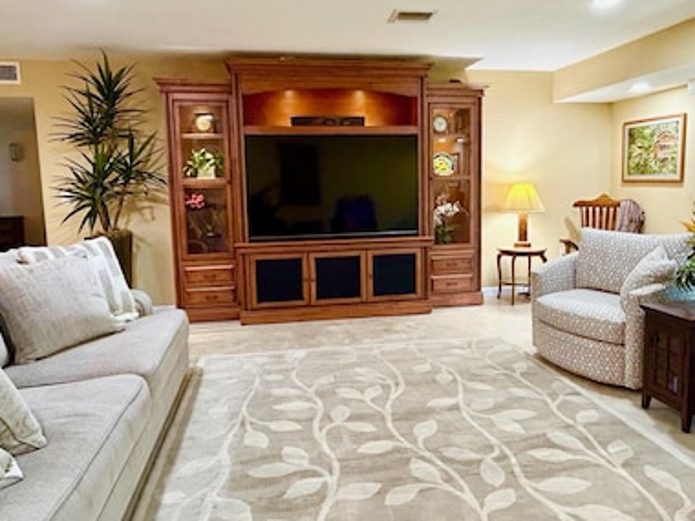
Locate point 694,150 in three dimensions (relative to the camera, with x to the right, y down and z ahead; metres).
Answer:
(3.27, -1.04, 4.79)

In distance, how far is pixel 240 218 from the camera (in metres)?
4.90

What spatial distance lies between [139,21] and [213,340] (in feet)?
8.14

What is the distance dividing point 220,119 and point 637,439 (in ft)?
13.5

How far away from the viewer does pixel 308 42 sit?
14.6 ft

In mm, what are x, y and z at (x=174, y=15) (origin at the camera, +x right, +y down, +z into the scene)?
(-1189, -1701, 3646)

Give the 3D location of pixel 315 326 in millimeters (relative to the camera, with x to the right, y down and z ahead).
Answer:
(-279, 587, 4793)

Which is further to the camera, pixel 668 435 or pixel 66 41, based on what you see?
pixel 66 41

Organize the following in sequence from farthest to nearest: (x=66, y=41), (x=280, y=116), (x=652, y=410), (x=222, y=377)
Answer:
(x=280, y=116), (x=66, y=41), (x=222, y=377), (x=652, y=410)

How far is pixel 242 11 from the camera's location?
358 cm

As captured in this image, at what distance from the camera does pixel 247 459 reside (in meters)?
2.52

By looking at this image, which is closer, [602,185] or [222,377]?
[222,377]

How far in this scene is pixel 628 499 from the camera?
2092 millimetres

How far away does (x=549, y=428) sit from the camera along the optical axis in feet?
8.86

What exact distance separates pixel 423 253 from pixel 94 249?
2.95 metres

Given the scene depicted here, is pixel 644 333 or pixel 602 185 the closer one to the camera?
pixel 644 333

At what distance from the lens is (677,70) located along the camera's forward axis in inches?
160

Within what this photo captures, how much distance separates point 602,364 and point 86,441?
280 cm

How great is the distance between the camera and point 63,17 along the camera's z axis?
363 cm

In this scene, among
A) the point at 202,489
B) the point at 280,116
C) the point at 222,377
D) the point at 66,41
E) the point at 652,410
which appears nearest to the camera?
the point at 202,489

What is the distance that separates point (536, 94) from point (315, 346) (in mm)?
3825

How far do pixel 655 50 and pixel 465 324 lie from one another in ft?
9.08

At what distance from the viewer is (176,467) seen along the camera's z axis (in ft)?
8.12
